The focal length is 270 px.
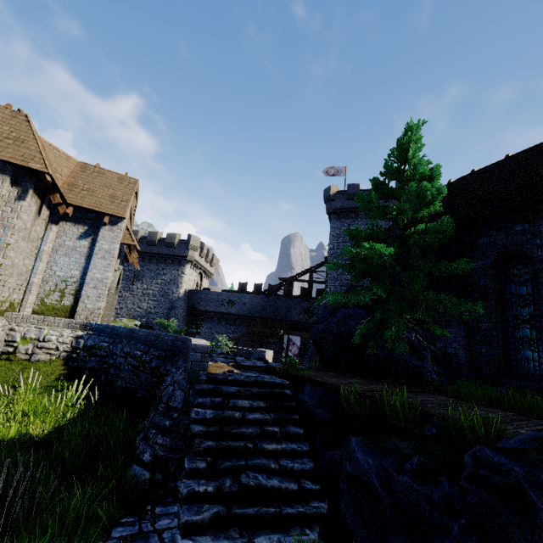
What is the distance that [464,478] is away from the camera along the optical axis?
2814 mm

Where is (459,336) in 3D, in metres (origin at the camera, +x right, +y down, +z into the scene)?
(6.61, 2.28, 9.55)

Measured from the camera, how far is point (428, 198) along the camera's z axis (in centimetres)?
889

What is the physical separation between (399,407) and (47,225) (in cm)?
1557

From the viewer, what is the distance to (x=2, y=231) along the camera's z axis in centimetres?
978

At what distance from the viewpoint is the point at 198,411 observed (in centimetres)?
529

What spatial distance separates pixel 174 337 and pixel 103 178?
442 inches

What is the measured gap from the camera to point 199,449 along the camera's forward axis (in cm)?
466

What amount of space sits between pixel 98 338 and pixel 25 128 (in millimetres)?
9284

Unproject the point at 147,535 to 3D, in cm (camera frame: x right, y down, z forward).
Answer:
(-179, 381, 391)

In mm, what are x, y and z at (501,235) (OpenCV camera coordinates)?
(7822, -1224, 9219)

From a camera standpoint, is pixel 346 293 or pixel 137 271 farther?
pixel 137 271

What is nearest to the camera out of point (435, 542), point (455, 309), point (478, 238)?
point (435, 542)

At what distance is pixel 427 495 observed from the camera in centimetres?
303

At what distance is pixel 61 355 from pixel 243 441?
30.6 feet

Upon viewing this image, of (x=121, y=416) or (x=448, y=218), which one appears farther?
(x=448, y=218)

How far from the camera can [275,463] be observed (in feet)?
15.3

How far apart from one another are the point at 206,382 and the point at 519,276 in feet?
33.5

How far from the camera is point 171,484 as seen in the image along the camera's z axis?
5.11 meters

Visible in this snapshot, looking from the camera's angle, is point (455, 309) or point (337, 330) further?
point (337, 330)

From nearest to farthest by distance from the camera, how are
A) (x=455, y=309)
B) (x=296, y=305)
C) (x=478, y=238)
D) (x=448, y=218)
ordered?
(x=455, y=309), (x=448, y=218), (x=478, y=238), (x=296, y=305)

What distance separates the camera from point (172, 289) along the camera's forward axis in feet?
112

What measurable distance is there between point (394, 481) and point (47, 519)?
176 inches
